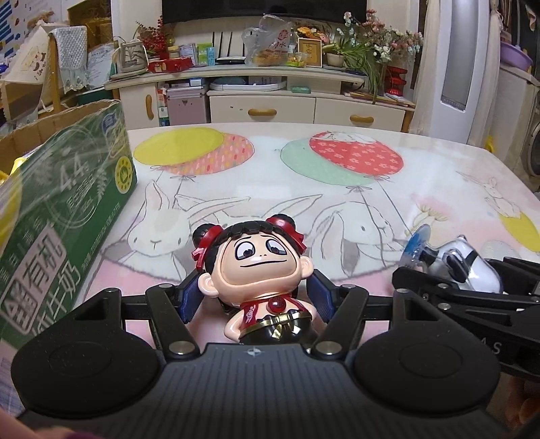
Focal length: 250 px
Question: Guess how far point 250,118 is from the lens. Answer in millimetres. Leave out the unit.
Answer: 1155

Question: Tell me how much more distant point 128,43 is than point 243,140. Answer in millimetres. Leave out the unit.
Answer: 679

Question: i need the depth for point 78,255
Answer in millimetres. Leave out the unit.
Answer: 137

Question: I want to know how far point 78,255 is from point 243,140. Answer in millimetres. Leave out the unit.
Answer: 240

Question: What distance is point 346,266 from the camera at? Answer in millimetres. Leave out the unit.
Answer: 171

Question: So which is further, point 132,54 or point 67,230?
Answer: point 132,54

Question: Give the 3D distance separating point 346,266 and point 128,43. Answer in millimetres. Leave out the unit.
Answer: 1500

